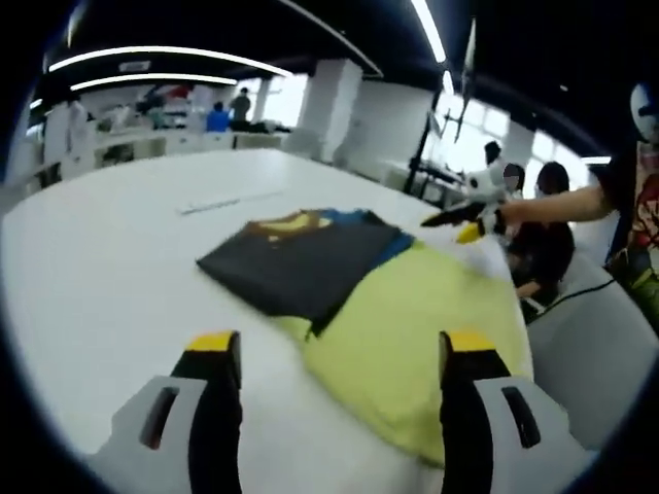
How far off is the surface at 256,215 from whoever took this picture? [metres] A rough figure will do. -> ~0.35 m
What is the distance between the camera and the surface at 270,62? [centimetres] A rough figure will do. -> ~376 cm
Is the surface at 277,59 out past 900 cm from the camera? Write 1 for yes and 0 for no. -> 0
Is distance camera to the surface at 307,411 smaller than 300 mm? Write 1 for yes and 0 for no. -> 1
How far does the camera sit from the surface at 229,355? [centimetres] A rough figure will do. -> ~8 cm
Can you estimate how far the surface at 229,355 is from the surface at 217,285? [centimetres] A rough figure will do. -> ~14 cm
